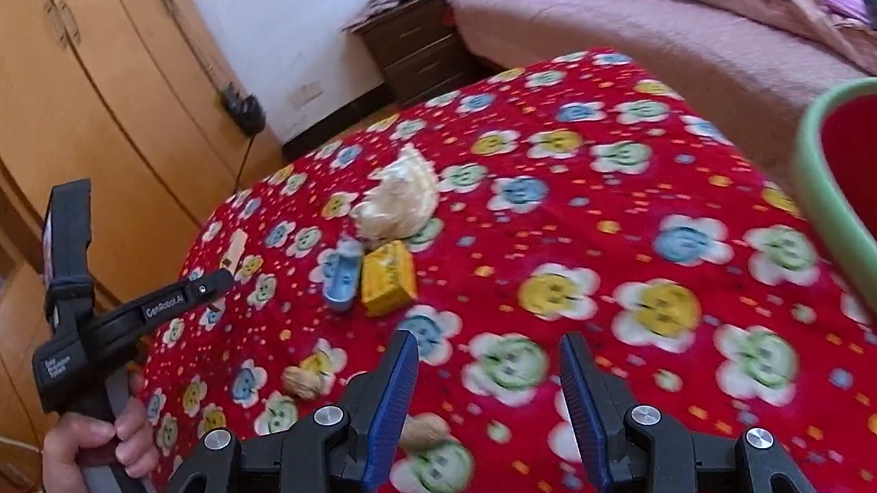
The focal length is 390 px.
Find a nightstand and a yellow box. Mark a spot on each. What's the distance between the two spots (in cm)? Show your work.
Nightstand: at (417, 48), depth ≈ 156.8 cm
Yellow box: at (389, 274), depth ≈ 21.6 cm
Difference across the image ≈ 91.0 cm
Depth difference = 156.8 − 21.6 = 135.2 cm
Straight-line distance = √(difference across the image² + depth difference²) = √(91.0² + 135.2²) = 163.0 cm
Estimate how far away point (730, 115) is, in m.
0.540
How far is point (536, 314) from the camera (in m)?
0.186
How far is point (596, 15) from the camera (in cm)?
79.0
